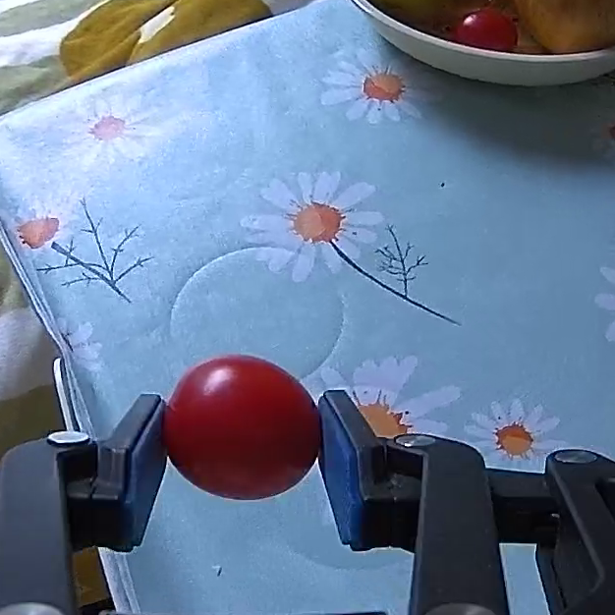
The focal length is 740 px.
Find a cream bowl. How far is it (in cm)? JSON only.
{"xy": [453, 57], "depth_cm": 33.0}
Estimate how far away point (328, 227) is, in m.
0.312
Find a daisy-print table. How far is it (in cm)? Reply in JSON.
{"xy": [502, 234], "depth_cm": 29.6}
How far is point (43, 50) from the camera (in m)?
0.765
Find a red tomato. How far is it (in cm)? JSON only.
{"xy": [244, 427], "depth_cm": 13.3}
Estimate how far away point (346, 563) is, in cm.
22.2
